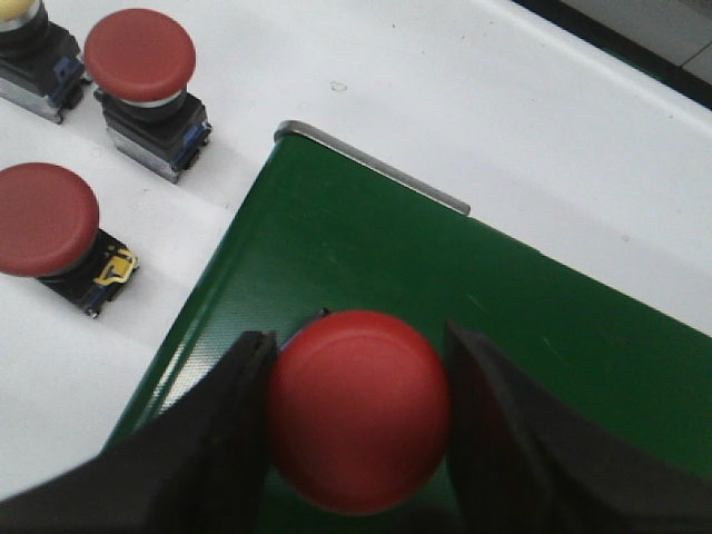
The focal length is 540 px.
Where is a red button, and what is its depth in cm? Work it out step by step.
Position in the image: (48, 205)
Edges: (49, 165), (49, 274)
Apparent size = 274 − 165 = 109 px
Real size ≈ 3.6 cm
Distance = focal length × real size / apparent size = 540 × 3.6 / 109 = 17.8 cm
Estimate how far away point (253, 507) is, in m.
0.103
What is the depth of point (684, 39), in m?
0.327
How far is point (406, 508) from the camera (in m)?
0.175
